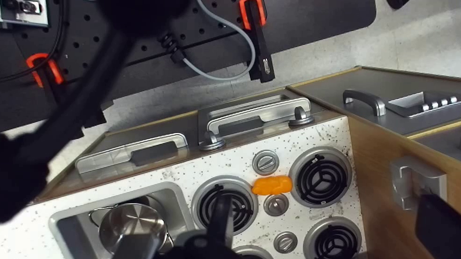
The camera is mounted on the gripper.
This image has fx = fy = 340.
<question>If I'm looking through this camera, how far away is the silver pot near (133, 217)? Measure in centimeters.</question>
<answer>approx. 68.1 cm</answer>
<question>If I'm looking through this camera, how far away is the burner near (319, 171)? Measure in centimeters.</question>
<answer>approx. 66.7 cm</answer>
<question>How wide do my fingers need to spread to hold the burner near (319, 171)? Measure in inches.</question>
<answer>approx. 4.6 in</answer>
